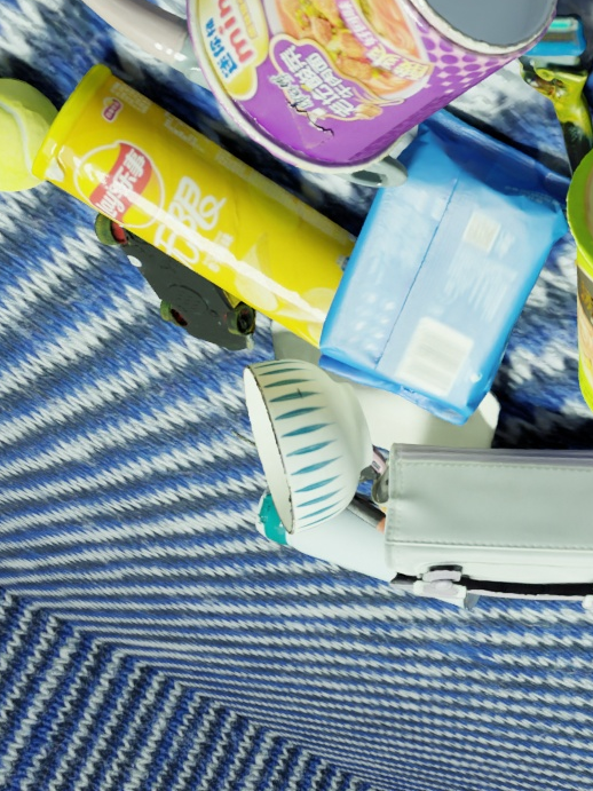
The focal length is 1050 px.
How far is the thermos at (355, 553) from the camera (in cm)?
98.2
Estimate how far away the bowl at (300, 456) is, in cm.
70.1
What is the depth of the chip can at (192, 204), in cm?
59.7
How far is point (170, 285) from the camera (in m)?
0.670
